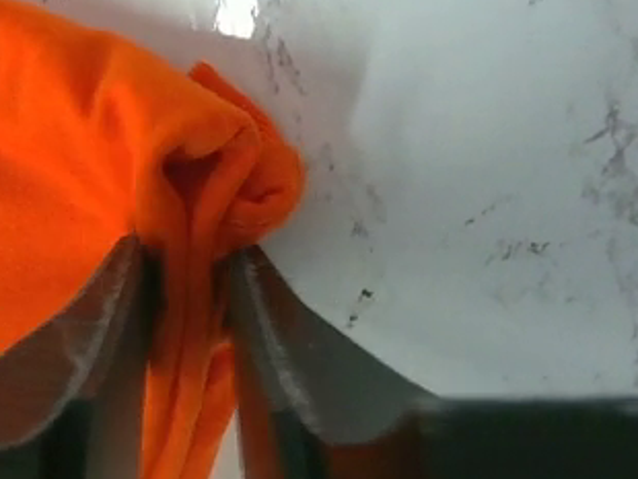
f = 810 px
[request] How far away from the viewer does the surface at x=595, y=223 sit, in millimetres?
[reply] approximately 134 millimetres
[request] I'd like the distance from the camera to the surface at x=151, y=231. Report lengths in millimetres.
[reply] approximately 137 millimetres
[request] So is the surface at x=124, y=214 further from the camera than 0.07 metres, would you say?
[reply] yes
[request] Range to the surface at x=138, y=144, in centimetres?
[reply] approximately 12.9 centimetres
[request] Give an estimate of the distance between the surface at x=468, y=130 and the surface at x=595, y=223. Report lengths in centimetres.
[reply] approximately 2.4 centimetres
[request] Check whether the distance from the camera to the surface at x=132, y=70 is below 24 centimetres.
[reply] yes
